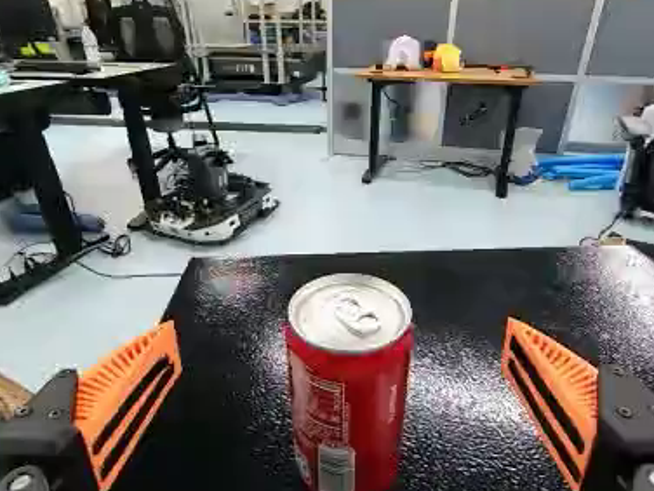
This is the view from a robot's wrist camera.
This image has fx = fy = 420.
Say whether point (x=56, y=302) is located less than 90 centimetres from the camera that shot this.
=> no
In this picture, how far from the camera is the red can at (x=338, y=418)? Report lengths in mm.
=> 181 millimetres
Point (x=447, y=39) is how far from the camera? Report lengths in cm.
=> 265.2 centimetres
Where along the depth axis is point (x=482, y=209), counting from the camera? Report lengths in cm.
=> 246.2 centimetres
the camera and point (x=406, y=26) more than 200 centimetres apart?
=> yes
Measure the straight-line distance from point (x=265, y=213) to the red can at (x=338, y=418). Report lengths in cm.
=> 227.8 centimetres
